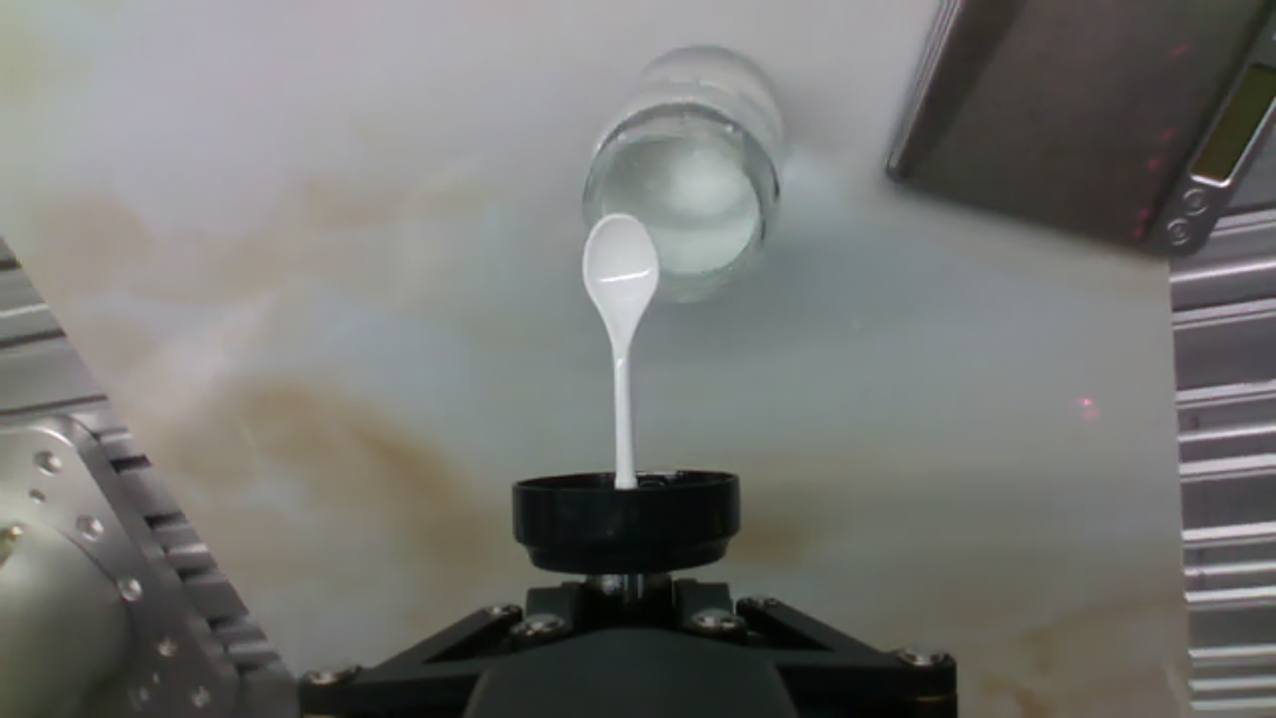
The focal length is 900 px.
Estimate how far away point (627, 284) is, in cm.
21.8
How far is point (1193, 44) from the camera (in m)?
0.312
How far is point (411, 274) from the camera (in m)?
0.415
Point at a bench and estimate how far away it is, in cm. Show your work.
Pixel: (359, 260)
Edge pixels: (84, 359), (1171, 359)
Apparent size = 1171 - 84 = 1087 px
Real size ≈ 51.8 cm
Depth = focal length · real size / apparent size = 900 · 51.8 / 1087 = 42.9 cm
